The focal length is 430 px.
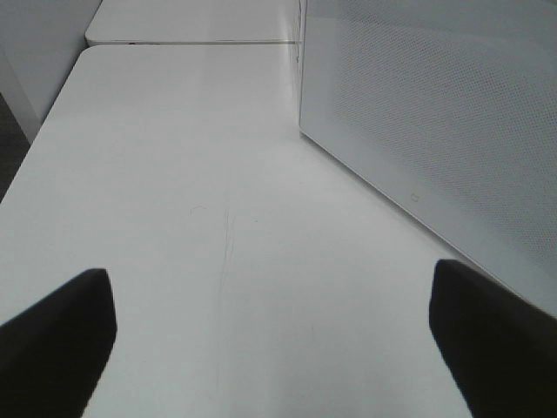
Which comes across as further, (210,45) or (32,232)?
(210,45)

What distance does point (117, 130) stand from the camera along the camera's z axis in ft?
1.798

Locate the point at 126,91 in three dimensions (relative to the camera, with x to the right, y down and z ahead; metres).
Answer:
(-0.210, -0.137, 0.604)

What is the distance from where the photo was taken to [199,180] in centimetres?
48.5

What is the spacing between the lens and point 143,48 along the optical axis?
0.683 m

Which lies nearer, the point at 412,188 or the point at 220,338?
the point at 220,338

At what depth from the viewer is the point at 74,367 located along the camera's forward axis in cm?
9.9

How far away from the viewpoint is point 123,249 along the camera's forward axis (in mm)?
423

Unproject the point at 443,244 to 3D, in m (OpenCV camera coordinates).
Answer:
(0.162, 0.053, 0.421)

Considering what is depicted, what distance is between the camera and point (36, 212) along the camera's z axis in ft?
1.498

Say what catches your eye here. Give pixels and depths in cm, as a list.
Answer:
- table [174,191]: 47.4 cm

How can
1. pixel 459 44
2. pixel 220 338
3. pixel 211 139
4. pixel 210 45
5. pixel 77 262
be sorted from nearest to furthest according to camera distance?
pixel 459 44, pixel 220 338, pixel 77 262, pixel 211 139, pixel 210 45

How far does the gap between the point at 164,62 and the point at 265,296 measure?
426mm

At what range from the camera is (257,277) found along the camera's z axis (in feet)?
1.306

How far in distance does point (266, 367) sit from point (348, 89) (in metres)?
0.266

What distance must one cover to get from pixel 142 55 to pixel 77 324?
0.639 metres

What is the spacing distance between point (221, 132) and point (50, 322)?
462mm

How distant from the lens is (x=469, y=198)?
36.5cm
